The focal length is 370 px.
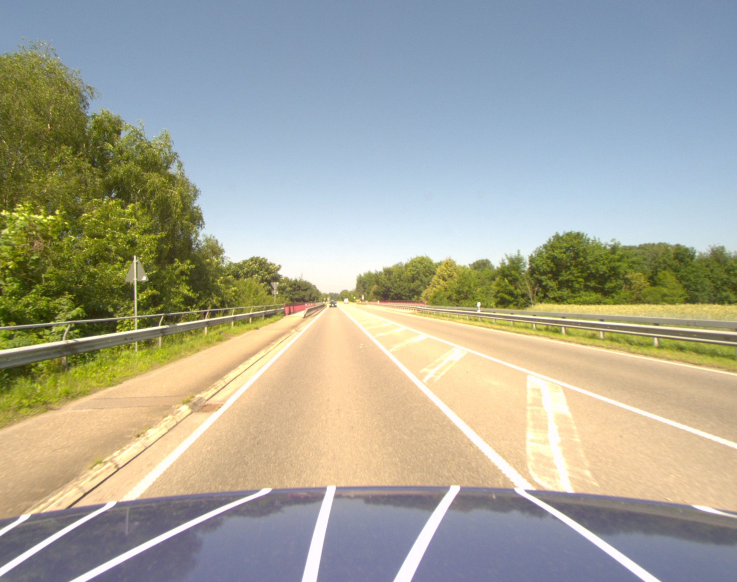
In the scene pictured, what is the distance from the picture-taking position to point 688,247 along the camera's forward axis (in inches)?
2085

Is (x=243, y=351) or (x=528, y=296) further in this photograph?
(x=528, y=296)

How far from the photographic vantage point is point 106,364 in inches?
305

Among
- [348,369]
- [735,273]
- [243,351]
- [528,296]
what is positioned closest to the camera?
[348,369]

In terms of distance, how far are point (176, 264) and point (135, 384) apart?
14.5m

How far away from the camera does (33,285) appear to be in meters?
8.15

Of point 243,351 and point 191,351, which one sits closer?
point 191,351

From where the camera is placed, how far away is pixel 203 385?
6697 mm

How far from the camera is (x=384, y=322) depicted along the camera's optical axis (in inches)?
995

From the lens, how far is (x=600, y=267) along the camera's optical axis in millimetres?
47048

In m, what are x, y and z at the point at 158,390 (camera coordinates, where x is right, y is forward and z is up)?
(-3.94, 6.38, -1.85)

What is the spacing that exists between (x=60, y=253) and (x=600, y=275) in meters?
56.3

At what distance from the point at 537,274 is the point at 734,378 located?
40.8 metres

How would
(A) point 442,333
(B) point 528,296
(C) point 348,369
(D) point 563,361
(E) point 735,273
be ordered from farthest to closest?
(E) point 735,273 → (B) point 528,296 → (A) point 442,333 → (D) point 563,361 → (C) point 348,369

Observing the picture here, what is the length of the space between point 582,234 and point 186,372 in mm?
48633

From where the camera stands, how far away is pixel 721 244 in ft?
188

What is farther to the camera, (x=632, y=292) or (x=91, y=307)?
(x=632, y=292)

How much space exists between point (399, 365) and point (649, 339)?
267 inches

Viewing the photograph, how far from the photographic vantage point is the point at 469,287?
41385 mm

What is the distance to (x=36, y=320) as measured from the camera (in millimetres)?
7731

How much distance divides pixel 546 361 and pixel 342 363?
16.8 feet

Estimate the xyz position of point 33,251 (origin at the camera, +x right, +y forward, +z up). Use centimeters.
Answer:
(-782, 780, 93)

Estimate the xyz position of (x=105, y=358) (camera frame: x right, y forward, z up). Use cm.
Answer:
(-703, 901, -181)
